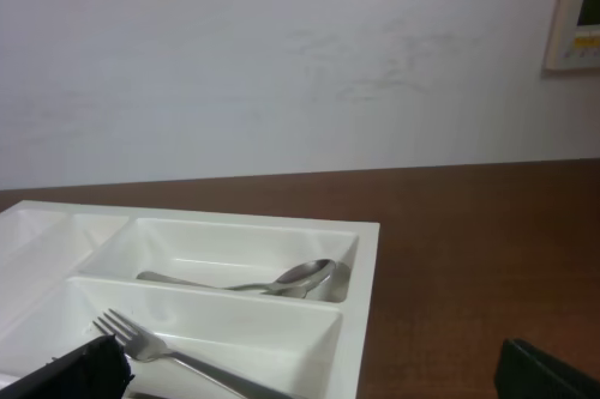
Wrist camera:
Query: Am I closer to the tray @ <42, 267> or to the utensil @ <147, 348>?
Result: the utensil
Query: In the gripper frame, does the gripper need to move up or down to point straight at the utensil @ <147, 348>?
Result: down
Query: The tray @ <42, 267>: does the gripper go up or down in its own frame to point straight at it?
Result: down
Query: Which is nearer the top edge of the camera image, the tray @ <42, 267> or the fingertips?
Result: the tray @ <42, 267>
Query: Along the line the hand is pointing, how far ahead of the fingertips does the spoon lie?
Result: roughly 23.5 centimeters
